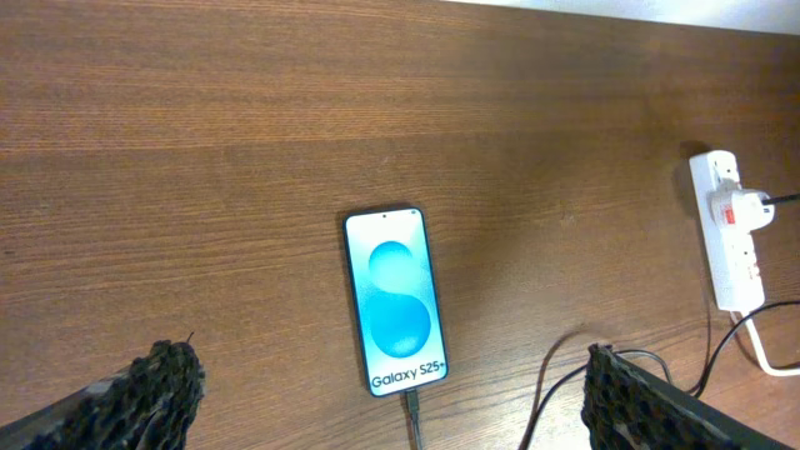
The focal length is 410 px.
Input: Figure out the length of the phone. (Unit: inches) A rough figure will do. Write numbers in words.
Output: Six inches.
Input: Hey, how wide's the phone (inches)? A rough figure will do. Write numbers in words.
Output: Three inches.
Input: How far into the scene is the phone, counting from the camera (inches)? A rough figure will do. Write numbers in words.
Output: Fourteen inches.
